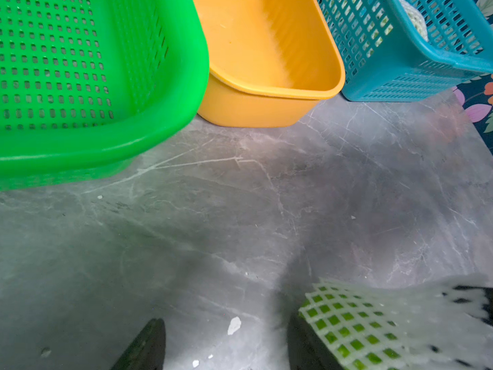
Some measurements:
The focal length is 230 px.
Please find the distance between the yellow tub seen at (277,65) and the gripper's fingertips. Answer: 29.5 centimetres
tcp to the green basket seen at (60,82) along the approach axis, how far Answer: 13.9 centimetres
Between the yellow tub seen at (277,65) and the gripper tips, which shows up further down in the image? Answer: the gripper tips
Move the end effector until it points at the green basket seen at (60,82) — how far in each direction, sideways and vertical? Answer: left: 13.6 centimetres, up: 8.5 centimetres
